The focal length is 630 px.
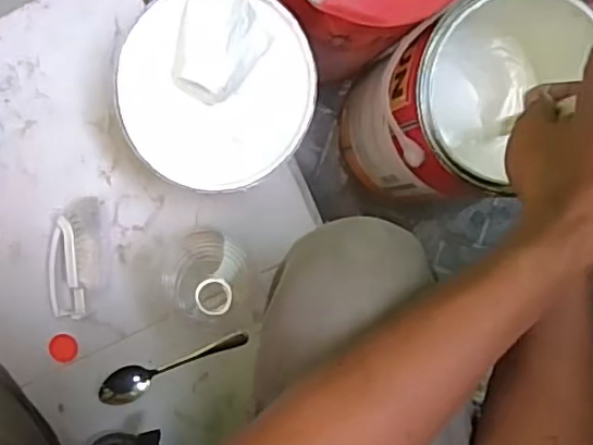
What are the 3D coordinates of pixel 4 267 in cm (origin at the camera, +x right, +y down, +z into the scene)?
(-31.7, 4.6, 64.2)

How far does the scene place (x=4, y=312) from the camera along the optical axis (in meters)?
0.643

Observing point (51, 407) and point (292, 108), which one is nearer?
point (292, 108)

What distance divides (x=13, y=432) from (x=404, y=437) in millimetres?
261

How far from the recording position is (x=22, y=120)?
63.7 centimetres

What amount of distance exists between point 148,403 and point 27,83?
366mm

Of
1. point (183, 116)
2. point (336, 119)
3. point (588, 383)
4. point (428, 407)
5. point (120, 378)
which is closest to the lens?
point (428, 407)

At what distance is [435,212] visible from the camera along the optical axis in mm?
799

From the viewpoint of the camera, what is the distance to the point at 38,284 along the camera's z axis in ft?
2.118

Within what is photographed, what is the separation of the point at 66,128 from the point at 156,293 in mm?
196

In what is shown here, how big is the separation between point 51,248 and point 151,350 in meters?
0.155

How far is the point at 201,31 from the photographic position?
503 millimetres

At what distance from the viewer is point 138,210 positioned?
66.2cm

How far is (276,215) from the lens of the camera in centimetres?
68.9

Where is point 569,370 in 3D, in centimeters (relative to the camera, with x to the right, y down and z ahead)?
(15.6, 8.9, 39.6)

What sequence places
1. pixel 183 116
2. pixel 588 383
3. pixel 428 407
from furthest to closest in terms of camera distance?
pixel 183 116, pixel 588 383, pixel 428 407

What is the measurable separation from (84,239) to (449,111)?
416 mm

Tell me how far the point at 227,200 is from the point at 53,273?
20.1cm

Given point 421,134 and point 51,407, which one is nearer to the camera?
point 421,134

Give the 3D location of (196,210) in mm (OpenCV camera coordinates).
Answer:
(-109, -12, 672)

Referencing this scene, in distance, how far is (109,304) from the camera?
65.5 centimetres

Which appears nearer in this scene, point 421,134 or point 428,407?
point 428,407

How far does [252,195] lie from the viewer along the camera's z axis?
68.2 centimetres
